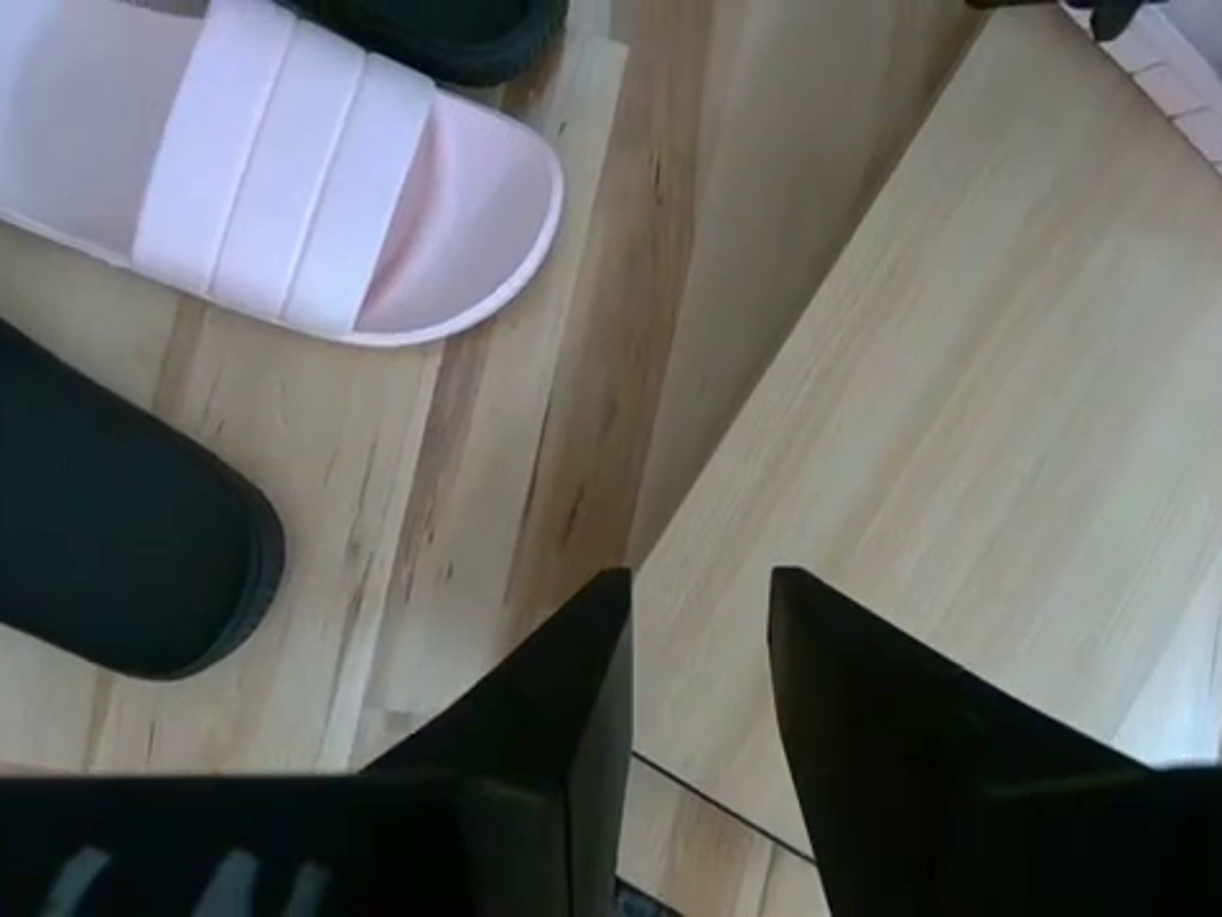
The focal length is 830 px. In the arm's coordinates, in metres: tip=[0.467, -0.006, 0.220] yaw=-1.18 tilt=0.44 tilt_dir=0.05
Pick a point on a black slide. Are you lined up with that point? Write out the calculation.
Black slide: pixel (3, 492)
Where the gripper would land: (570, 536)
Error right in the picture ≈ -0.191 m
Error up in the picture ≈ 0.016 m
Picture right, in the arm's axes = (cos(yaw), sin(yaw)) = (cos(-1.18), sin(-1.18)) = (0.381, -0.925)
Picture up, in the arm's axes = (-sin(yaw), cos(yaw)) = (0.925, 0.381)
Move = error right * picture right + error up * picture up = -0.191 * (0.381, -0.925) + 0.016 * (0.925, 0.381) = (-0.058, 0.183) m
Target = tip + move = (0.467, -0.006) + (-0.058, 0.183) = (0.409, 0.177) m
Length of the move = sqrt((-0.058)^2 + 0.183^2) = 0.192 m
Lined up (within 0.02 m)? 0.192 >= 0.02, so no
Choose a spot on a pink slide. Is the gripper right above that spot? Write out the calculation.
Pink slide: pixel (225, 151)
Where the gripper would land: (570, 536)
Error right in the picture ≈ -0.113 m
Error up in the picture ≈ 0.121 m
Picture right, in the arm's axes = (cos(yaw), sin(yaw)) = (cos(-1.18), sin(-1.18)) = (0.381, -0.925)
Picture up, in the arm's axes = (-sin(yaw), cos(yaw)) = (0.925, 0.381)
Move = error right * picture right + error up * picture up = -0.113 * (0.381, -0.925) + 0.121 * (0.925, 0.381) = (0.069, 0.151) m
Target = tip + move = (0.467, -0.006) + (0.069, 0.151) = (0.536, 0.145) m
Length of the move = sqrt(0.069^2 + 0.151^2) = 0.166 m
Lined up (within 0.02 m)? 0.166 >= 0.02, so no
